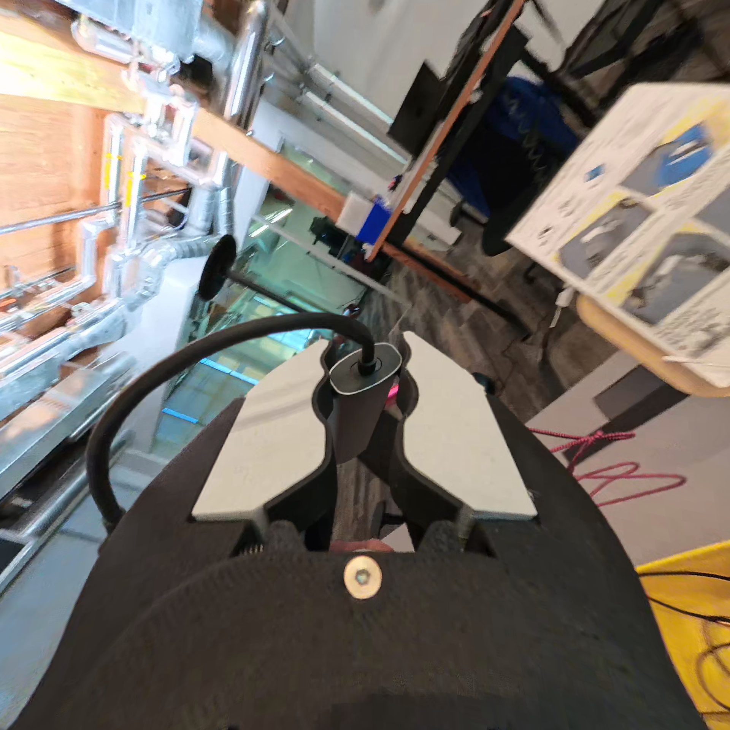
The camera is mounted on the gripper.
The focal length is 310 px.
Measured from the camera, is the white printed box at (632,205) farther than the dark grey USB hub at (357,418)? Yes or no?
yes
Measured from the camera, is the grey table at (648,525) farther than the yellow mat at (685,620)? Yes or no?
yes
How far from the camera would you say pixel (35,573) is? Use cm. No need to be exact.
342 cm
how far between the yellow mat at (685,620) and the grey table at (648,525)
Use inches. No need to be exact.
5 in
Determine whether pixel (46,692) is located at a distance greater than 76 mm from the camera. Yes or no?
no
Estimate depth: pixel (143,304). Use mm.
3092 mm
